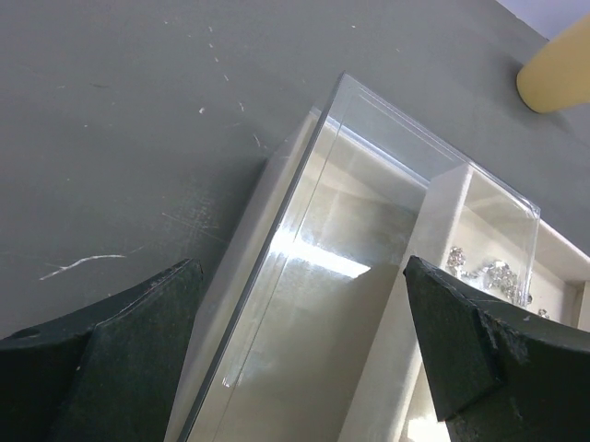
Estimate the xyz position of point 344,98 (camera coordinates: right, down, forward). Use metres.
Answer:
(0.021, -0.058, 0.170)

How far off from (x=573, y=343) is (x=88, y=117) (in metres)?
0.24

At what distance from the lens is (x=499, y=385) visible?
0.257 ft

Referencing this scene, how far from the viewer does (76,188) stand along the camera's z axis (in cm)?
20.0

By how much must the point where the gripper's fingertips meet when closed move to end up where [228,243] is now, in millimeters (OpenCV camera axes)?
(-46, -5, 80)

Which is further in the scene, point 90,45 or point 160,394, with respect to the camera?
point 90,45

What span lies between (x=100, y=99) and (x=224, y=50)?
9.5 cm

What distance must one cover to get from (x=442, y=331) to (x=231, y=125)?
0.20 metres

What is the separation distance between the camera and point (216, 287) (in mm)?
213

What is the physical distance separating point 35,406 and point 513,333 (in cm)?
9.1

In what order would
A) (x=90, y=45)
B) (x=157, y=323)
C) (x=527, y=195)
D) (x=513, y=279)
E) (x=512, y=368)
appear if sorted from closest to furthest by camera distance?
(x=512, y=368)
(x=157, y=323)
(x=513, y=279)
(x=90, y=45)
(x=527, y=195)

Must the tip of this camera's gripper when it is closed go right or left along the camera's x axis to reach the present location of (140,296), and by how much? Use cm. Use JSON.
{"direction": "left", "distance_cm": 4.6}

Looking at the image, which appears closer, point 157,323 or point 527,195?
point 157,323

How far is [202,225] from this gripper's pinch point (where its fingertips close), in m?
0.10

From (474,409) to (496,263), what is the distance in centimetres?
12.2

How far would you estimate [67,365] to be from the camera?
67 millimetres

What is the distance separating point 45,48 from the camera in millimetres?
211

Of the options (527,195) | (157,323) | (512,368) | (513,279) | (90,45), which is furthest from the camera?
(527,195)

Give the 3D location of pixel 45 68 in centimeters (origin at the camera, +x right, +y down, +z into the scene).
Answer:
(-14.9, -9.0, 20.8)

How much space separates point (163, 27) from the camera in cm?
24.5

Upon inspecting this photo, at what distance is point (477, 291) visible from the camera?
0.10 meters

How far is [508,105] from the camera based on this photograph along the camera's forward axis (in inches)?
15.60

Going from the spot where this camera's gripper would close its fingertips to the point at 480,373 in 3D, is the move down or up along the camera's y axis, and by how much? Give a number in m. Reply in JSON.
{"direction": "down", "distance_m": 0.018}

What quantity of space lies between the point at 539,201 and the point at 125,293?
414 mm

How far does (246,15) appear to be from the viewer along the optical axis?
277 millimetres

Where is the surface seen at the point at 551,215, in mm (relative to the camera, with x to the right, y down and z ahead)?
(270, -6, 382)

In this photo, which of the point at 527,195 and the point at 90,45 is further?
the point at 527,195
